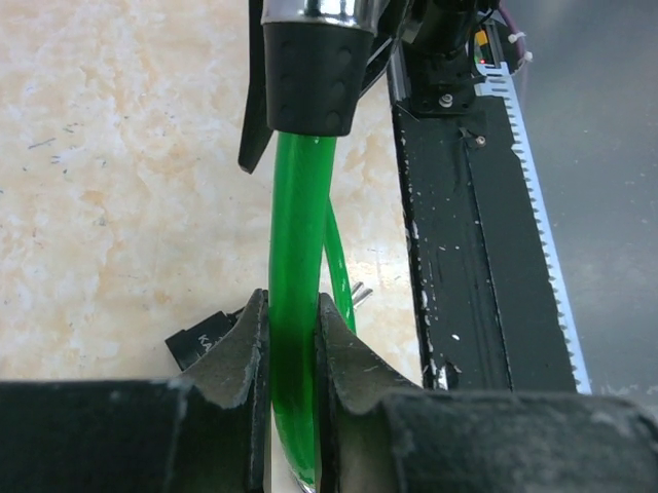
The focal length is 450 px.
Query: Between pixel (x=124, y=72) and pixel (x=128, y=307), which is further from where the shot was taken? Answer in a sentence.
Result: For pixel (x=128, y=307) versus pixel (x=124, y=72), the deeper object is pixel (x=124, y=72).
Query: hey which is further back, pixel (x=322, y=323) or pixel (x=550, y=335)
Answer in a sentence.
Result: Between pixel (x=322, y=323) and pixel (x=550, y=335), the greater distance from the camera belongs to pixel (x=550, y=335).
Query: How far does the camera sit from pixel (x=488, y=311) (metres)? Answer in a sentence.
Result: The depth of pixel (x=488, y=311) is 0.384 m.
